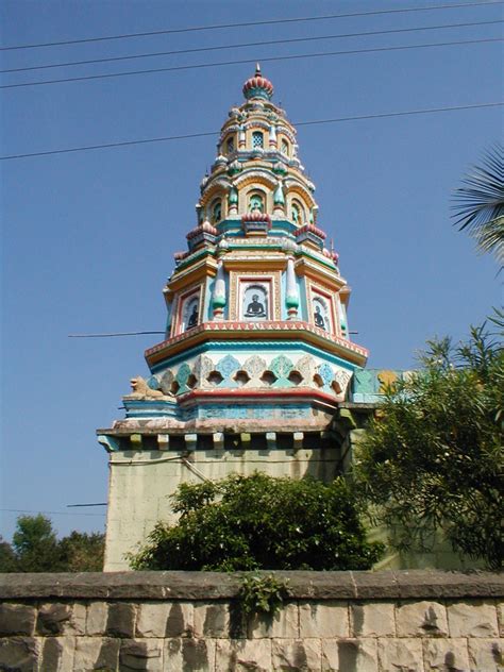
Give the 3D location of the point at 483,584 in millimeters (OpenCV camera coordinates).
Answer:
(2157, 2316, 5992)

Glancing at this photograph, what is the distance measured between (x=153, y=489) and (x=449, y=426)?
864cm

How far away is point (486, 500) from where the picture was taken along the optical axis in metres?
8.20

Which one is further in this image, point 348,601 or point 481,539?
point 481,539

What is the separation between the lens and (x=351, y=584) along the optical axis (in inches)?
238

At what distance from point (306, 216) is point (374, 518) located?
56.8 feet

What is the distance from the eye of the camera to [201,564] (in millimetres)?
10945

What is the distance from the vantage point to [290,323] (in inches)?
794

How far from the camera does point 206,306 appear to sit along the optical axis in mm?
21703

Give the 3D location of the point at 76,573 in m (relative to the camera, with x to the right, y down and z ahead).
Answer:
(-1.80, 2.43, 6.57)

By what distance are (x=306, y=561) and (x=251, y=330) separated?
10001 mm

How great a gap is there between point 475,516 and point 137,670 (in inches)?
184

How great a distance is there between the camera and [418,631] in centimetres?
591

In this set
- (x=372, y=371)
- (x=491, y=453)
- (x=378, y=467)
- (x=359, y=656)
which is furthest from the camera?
(x=372, y=371)

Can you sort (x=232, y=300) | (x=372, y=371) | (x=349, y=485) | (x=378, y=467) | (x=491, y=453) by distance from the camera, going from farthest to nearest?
(x=232, y=300) → (x=372, y=371) → (x=349, y=485) → (x=378, y=467) → (x=491, y=453)

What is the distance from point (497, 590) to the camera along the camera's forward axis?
19.5 feet

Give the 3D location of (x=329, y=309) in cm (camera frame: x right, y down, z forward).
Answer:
(277, -93, 2305)

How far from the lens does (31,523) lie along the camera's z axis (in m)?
50.5

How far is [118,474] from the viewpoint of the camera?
15.4 metres

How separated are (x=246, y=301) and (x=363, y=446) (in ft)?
40.4

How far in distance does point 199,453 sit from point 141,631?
9.71 metres

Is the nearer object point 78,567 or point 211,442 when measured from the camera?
point 211,442

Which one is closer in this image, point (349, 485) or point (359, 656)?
point (359, 656)
